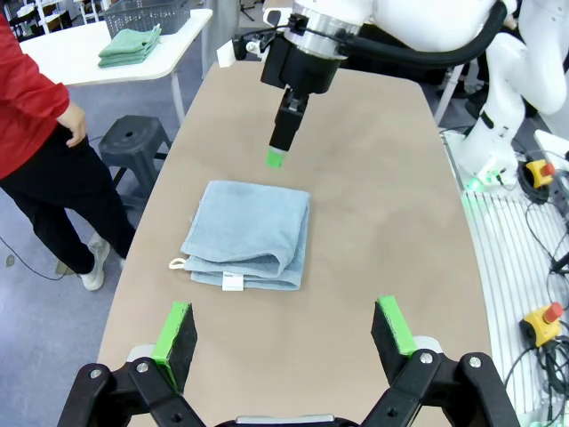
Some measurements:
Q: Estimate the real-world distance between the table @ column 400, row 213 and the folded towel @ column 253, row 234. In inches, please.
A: About 10.4 in apart.
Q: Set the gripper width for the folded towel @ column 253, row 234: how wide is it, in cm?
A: Somewhere near 19.3 cm.
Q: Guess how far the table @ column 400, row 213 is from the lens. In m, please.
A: The depth is 0.558 m.
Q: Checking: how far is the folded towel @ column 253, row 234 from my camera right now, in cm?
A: Maybe 52.0 cm.
